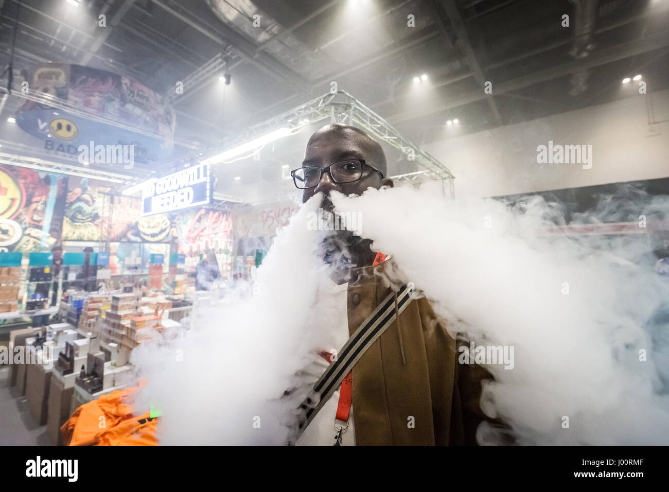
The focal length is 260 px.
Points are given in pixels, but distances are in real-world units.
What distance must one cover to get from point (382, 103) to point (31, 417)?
912cm

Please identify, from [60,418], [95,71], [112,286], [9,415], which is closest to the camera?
[60,418]

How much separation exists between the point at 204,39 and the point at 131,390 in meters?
6.39

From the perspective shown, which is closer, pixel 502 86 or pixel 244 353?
pixel 244 353

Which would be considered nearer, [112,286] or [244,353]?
[244,353]

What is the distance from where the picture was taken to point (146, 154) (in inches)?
261

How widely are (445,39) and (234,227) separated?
7.47 metres

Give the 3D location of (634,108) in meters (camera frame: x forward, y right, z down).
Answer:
(5.30, 6.17, -2.83)

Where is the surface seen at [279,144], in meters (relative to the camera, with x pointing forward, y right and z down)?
(9.19, -1.95, -3.62)

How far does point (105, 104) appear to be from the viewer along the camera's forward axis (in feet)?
15.8

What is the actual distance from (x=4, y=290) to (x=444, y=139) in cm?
1164

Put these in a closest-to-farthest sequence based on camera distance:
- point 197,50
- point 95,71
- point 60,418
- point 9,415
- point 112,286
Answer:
point 60,418, point 9,415, point 95,71, point 197,50, point 112,286

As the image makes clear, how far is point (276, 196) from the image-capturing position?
13.4 metres

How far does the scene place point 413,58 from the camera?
17.7 ft

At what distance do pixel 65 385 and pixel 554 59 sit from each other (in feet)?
31.0

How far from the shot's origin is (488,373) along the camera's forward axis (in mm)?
950

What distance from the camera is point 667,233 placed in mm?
2066

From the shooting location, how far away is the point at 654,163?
16.6 feet

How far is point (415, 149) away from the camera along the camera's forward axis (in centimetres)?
595

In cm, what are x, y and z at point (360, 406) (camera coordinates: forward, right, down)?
(96, 10, 60)

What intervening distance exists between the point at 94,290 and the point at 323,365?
35.5 feet

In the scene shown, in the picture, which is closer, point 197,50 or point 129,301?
point 129,301

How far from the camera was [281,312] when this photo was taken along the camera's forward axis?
4.03 ft
